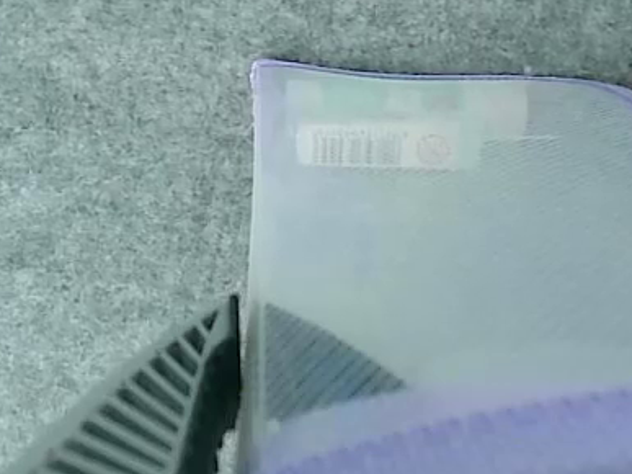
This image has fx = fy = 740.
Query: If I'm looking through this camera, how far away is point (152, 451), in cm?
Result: 9.5
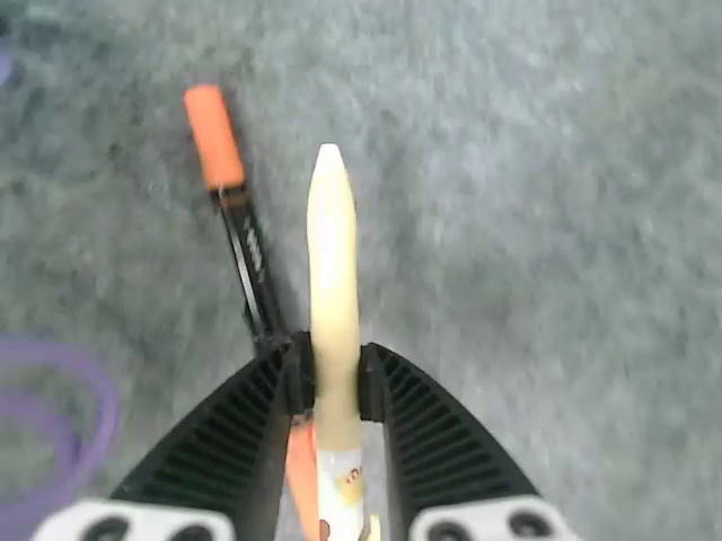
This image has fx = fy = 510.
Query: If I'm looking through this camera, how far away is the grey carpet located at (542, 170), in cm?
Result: 14.4
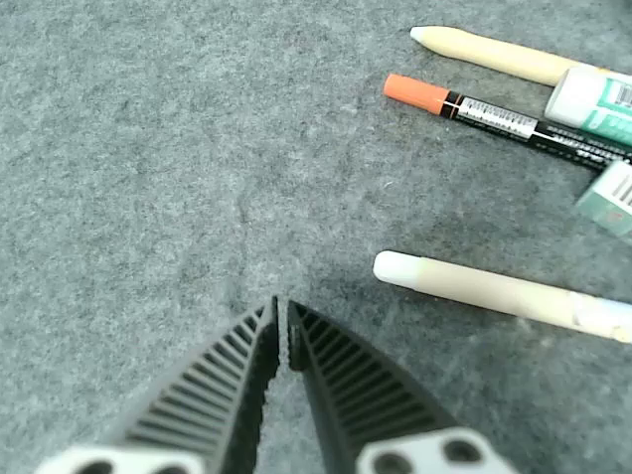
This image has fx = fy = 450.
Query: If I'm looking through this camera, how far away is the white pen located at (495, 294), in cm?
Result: 14.9
